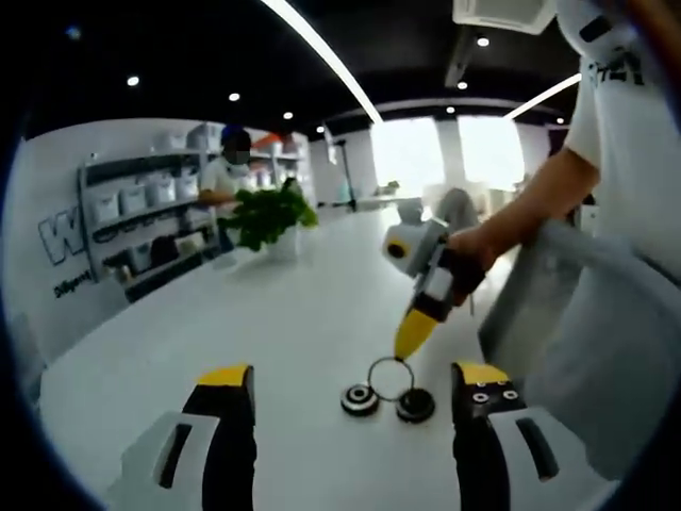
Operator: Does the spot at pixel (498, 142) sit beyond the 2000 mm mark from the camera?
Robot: yes
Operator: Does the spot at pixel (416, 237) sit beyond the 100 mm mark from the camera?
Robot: yes
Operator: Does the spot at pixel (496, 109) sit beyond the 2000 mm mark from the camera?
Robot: yes
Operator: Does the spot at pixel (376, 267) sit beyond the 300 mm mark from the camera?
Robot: yes
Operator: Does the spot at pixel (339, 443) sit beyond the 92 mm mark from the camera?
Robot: yes
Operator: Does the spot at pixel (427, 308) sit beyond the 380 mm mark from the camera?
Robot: no
